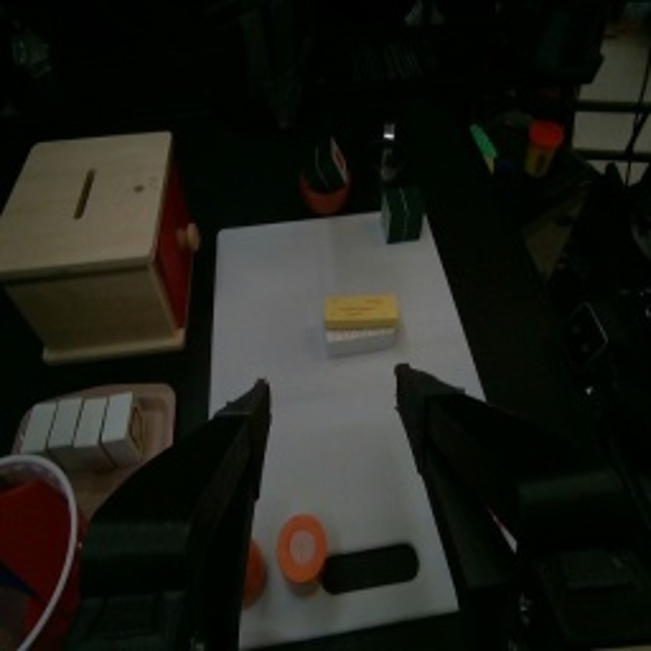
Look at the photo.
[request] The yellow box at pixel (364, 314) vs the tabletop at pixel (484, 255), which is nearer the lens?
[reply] The yellow box sits closer.
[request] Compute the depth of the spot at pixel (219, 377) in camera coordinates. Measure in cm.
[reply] Its depth is about 39.0 centimetres.
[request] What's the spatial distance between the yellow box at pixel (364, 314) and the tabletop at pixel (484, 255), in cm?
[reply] Roughly 17.0 centimetres.
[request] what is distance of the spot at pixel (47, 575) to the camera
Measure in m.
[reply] Around 0.255 metres.
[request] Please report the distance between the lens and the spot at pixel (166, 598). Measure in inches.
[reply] About 2.7 inches.
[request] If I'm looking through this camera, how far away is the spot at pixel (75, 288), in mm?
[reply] Its depth is about 344 millimetres.
